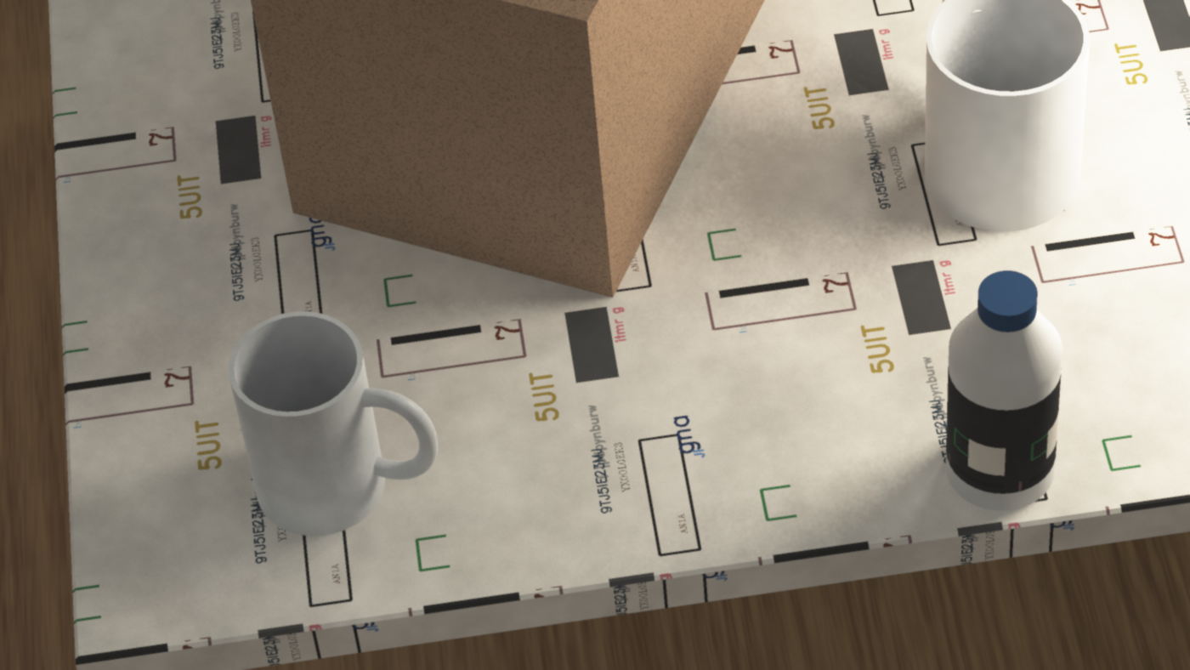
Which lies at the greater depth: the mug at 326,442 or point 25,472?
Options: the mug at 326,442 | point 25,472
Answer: point 25,472
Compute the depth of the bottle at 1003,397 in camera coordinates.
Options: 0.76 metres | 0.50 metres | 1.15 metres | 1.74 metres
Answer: 1.74 metres
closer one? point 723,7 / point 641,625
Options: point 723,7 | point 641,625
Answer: point 723,7
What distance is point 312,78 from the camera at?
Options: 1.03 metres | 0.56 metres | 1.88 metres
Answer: 1.88 metres
